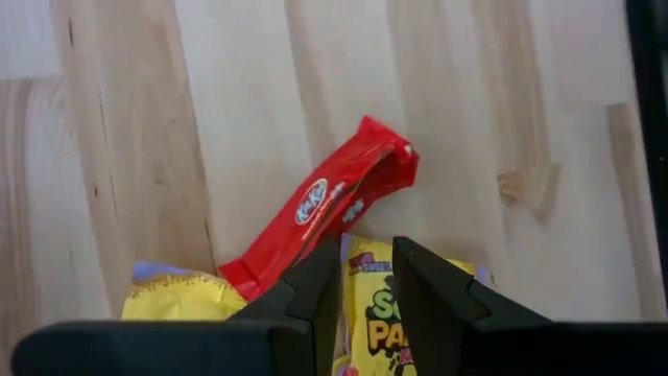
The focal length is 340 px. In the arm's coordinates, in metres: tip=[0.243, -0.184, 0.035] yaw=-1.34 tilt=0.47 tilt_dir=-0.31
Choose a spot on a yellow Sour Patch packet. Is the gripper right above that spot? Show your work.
Yellow Sour Patch packet: at (367, 312)
Going straight down, the gripper lands at: (344, 242)
Gap right in the picture ≈ 0.009 m
Gap up in the picture ≈ -0.028 m
Picture right, in the arm's axes = (cos(yaw), sin(yaw)) = (cos(-1.34), sin(-1.34)) = (0.229, -0.973)
Picture up, in the arm's axes = (-sin(yaw), cos(yaw)) = (0.973, 0.229)
Move = gap right · picture right + gap up · picture up = 0.009 · (0.229, -0.973) + (-0.028) · (0.973, 0.229) = (-0.025, -0.015) m
New position = tip + move = (0.243, -0.184) + (-0.025, -0.015) = (0.218, -0.199) m
Length of the move = √((-0.025)² + (-0.015)²) = 0.029 m
Lined up (within 0.02 m)? 0.029 ≥ 0.02, so no
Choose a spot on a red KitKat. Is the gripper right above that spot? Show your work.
Red KitKat: at (329, 204)
Going straight down, the gripper lands at: (344, 242)
Gap right in the picture ≈ -0.009 m
Gap up in the picture ≈ 0.015 m
Picture right, in the arm's axes = (cos(yaw), sin(yaw)) = (cos(-1.34), sin(-1.34)) = (0.229, -0.973)
Picture up, in the arm's axes = (-sin(yaw), cos(yaw)) = (0.973, 0.229)
Move = gap right · picture right + gap up · picture up = -0.009 · (0.229, -0.973) + 0.015 · (0.973, 0.229) = (0.013, 0.012) m
New position = tip + move = (0.243, -0.184) + (0.013, 0.012) = (0.256, -0.172) m
Length of the move = √(0.013² + 0.012²) = 0.018 m
Lined up (within 0.02 m)? 0.018 < 0.02, so yes
